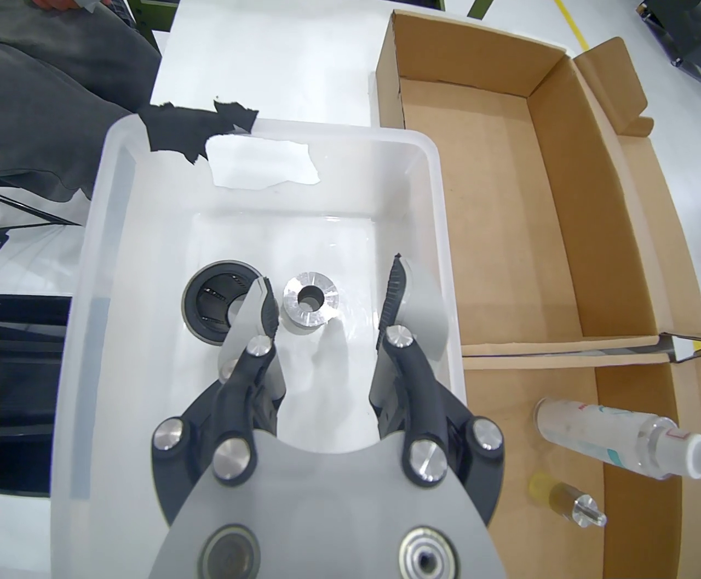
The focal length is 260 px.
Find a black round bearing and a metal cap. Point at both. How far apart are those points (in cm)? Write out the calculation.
Black round bearing: at (216, 302), depth: about 17.9 cm
Metal cap: at (569, 502), depth: about 17.7 cm
Offset across the image: about 30.4 cm
Depth offset = 17.9 - 17.7 = 0.2 cm
Distance = sqrt(offset across the image^2 + depth offset^2) = sqrt(30.4^2 + 0.2^2) = 30.4 cm
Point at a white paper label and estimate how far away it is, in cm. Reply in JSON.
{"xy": [262, 163], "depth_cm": 18.2}
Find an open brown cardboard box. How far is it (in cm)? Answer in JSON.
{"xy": [493, 218], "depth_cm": 27.2}
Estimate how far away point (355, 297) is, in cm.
23.7
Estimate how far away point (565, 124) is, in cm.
27.2
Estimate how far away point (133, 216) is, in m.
0.164
